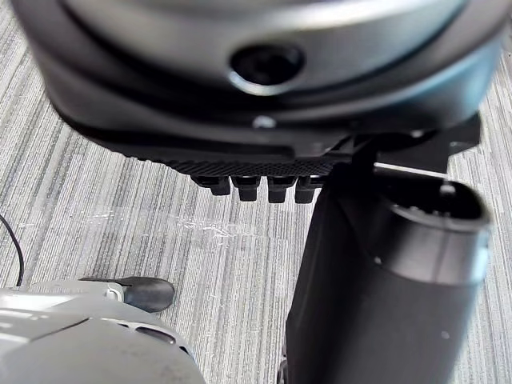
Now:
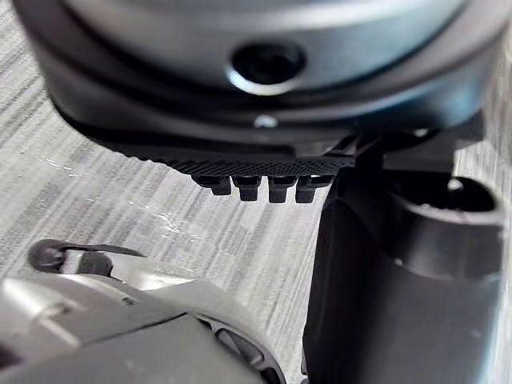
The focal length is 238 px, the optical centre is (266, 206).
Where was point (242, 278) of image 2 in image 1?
hidden
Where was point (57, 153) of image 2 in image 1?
[100, 205]
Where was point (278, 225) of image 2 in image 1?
hidden
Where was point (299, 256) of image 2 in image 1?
hidden
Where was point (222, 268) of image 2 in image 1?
[278, 255]
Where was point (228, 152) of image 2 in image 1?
on the gripper
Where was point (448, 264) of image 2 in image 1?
moved
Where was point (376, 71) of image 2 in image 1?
on the gripper
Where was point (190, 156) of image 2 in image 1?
on the gripper
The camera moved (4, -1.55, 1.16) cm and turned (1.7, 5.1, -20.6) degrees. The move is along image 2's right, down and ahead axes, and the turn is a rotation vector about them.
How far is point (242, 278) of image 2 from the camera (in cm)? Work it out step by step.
In image 1: hidden, so can't triangulate
Estimated depth ≈ 61.2 cm
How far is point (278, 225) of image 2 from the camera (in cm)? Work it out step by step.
In image 1: hidden, so can't triangulate
Estimated depth ≈ 66.7 cm
